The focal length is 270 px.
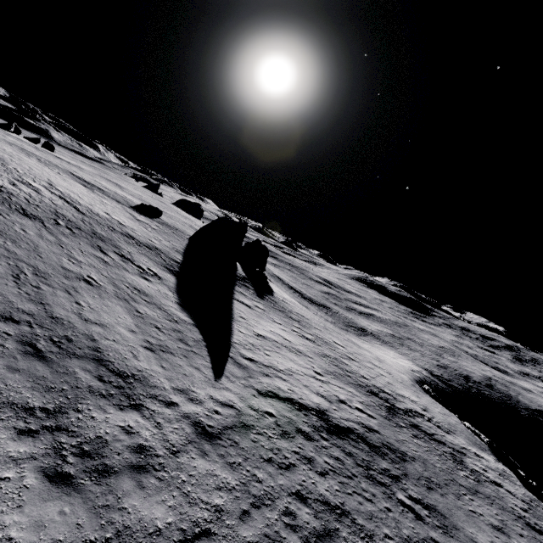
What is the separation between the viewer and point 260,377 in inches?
576

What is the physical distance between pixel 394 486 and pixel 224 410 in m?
8.16

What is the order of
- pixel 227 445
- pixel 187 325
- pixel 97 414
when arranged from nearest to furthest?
pixel 97 414 < pixel 227 445 < pixel 187 325

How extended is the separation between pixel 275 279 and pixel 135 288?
197ft

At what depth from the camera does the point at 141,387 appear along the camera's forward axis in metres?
9.66

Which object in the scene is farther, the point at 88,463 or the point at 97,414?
the point at 97,414

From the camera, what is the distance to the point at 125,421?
8.13 metres

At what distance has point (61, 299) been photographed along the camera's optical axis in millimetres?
11055

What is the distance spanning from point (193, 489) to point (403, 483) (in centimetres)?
1014

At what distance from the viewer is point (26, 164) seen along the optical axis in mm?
24734

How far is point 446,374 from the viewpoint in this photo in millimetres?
76125

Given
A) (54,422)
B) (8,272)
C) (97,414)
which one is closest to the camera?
(54,422)

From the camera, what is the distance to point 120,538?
5684 mm

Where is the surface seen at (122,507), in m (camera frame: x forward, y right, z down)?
(6.16, -3.38, 5.36)

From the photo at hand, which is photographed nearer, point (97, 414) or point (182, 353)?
point (97, 414)

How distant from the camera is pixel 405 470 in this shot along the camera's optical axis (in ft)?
43.6

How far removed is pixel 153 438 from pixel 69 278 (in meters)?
8.81

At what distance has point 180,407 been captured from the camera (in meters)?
9.80

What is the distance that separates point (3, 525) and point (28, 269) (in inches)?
380

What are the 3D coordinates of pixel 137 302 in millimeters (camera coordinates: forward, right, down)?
(14688, -7229, 1675)

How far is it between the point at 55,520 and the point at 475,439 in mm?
30465

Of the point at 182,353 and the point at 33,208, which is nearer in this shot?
the point at 182,353

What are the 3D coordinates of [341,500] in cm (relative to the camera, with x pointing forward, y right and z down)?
(952, 246, 802)
